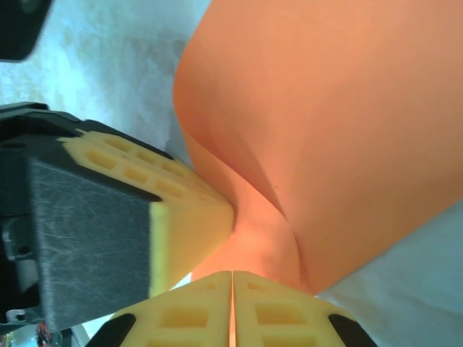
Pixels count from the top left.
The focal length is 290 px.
* **gripper tip distance to the orange paper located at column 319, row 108:** 6 cm.
